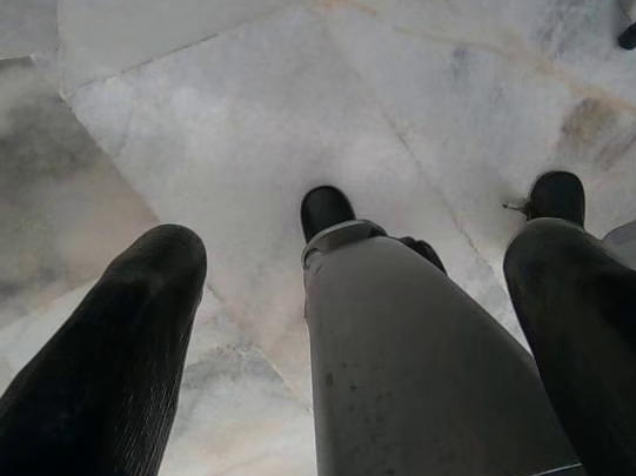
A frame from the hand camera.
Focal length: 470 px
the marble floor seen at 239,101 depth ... 571 millimeters
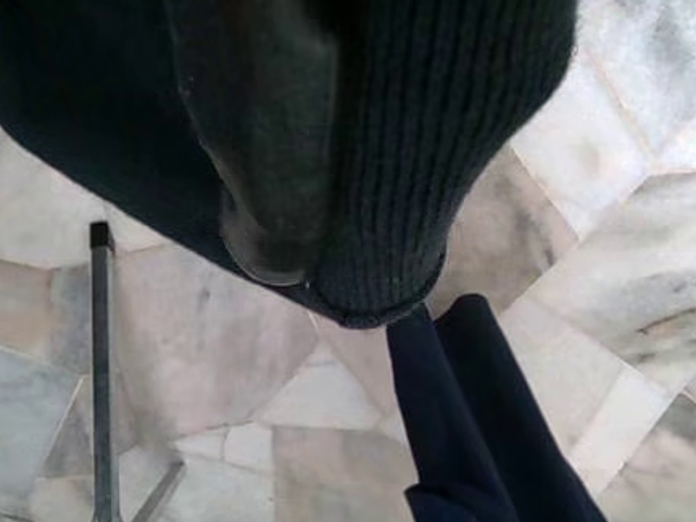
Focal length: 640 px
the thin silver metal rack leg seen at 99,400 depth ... 669 millimeters
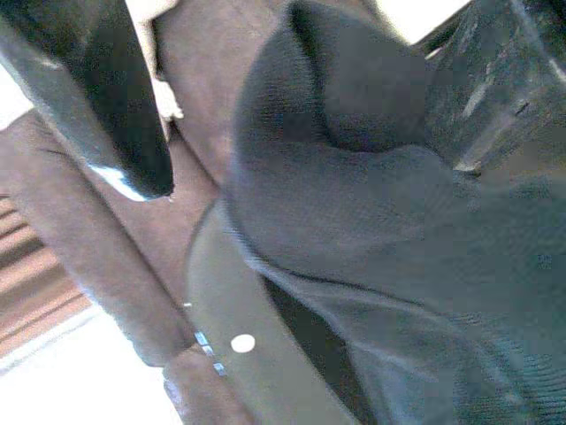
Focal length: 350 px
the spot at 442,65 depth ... 74 millimeters
